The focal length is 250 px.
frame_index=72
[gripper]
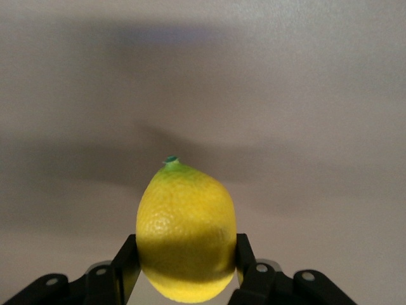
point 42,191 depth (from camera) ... 251 millimetres
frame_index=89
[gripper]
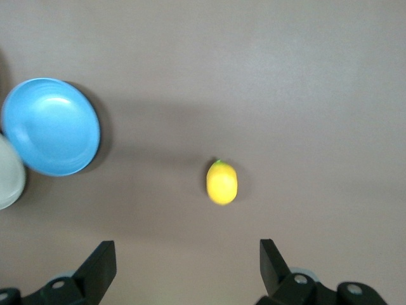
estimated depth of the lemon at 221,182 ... 450 millimetres
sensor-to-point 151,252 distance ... 575 millimetres
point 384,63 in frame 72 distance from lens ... 180 millimetres
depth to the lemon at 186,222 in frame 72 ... 124 millimetres
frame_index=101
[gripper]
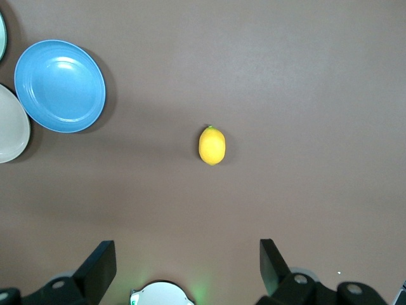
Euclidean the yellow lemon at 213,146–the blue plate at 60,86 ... 370 millimetres
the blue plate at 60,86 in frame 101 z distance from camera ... 551 millimetres
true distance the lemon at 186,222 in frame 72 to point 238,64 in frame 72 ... 124 millimetres
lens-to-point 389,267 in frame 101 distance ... 683 millimetres
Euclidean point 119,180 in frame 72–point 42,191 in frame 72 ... 86 millimetres
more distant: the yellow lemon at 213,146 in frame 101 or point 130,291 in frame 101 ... point 130,291 in frame 101
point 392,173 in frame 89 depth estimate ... 481 millimetres
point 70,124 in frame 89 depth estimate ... 504 millimetres
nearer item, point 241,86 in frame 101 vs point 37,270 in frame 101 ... point 241,86 in frame 101
